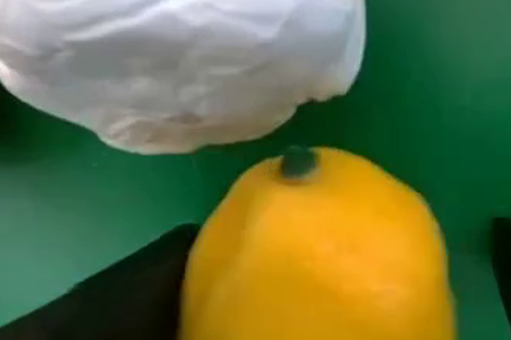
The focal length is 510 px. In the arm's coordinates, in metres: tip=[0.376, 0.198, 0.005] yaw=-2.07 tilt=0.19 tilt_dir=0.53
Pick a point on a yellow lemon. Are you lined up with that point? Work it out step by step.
Yellow lemon: at (316, 294)
Going straight down, the gripper lands at: (344, 246)
Gap right in the image ≈ -0.002 m
Gap up in the image ≈ 0.012 m (measured parallel to the ground, though from here the point appears below the landing spot)
Image right, in the arm's axes = (cos(yaw), sin(yaw)) = (cos(-2.07), sin(-2.07)) = (-0.479, -0.878)
Image up, in the arm's axes = (-sin(yaw), cos(yaw)) = (0.878, -0.479)
Move = gap right × image right + gap up × image up = -0.002 × (-0.479, -0.878) + 0.012 × (0.878, -0.479) = (0.011, -0.004) m
New position = tip + move = (0.376, 0.198) + (0.011, -0.004) = (0.387, 0.194) m
Distance to move = √(0.011² + (-0.004)²) = 0.012 m
Lined up (within 0.02 m)? 0.012 < 0.02, so yes
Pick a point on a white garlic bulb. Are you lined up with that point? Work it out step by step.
White garlic bulb: at (170, 10)
Going straight down, the gripper lands at: (344, 246)
Gap right in the image ≈ -0.018 m
Gap up in the image ≈ 0.048 m
Image right, in the arm's axes = (cos(yaw), sin(yaw)) = (cos(-2.07), sin(-2.07)) = (-0.479, -0.878)
Image up, in the arm's axes = (-sin(yaw), cos(yaw)) = (0.878, -0.479)
Move = gap right × image right + gap up × image up = -0.018 × (-0.479, -0.878) + 0.048 × (0.878, -0.479) = (0.051, -0.007) m
New position = tip + move = (0.376, 0.198) + (0.051, -0.007) = (0.427, 0.191) m
Distance to move = √(0.051² + (-0.007)²) = 0.051 m
Lined up (within 0.02 m)? 0.051 ≥ 0.02, so no
